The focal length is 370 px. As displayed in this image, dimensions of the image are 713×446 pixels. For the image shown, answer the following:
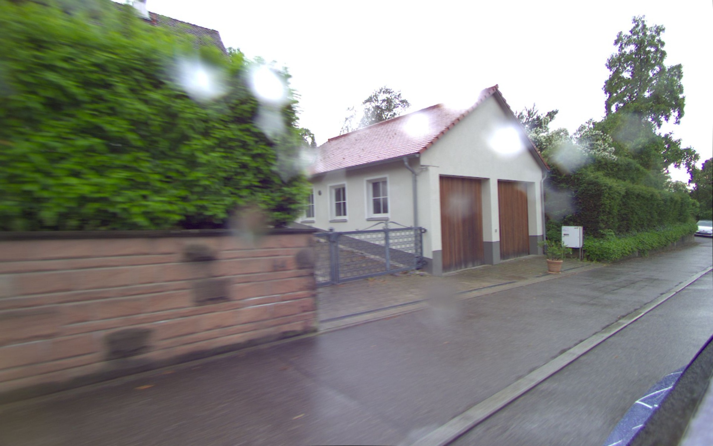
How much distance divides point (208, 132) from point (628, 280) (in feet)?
33.8

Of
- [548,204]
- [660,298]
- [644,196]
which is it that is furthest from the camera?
[644,196]

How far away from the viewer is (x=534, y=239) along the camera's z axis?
1450 centimetres

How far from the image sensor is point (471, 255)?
38.7ft

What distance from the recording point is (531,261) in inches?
491

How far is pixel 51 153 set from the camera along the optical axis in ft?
10.9

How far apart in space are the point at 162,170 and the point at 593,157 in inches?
706

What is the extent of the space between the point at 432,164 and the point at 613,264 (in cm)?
825

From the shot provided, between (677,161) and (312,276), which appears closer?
(312,276)

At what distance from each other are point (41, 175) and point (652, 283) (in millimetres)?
11512

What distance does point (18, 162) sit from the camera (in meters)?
3.09

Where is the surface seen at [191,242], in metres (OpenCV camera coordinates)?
(-1.69, 0.24, 3.88)

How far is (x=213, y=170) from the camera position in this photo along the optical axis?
4.21 metres

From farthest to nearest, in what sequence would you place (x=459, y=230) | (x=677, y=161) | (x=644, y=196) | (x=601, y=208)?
1. (x=677, y=161)
2. (x=644, y=196)
3. (x=601, y=208)
4. (x=459, y=230)

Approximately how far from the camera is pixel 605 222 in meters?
14.3

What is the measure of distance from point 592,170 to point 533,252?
543 centimetres

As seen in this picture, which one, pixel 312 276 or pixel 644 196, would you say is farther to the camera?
pixel 644 196

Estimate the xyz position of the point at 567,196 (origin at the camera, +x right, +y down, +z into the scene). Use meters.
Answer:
(8.79, -0.89, 15.03)

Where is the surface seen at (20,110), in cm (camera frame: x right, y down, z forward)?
(-283, -89, 315)

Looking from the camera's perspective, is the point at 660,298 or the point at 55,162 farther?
the point at 660,298

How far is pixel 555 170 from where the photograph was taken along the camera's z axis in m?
15.2

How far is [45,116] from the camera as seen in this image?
3273 millimetres

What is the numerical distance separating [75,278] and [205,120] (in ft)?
6.57
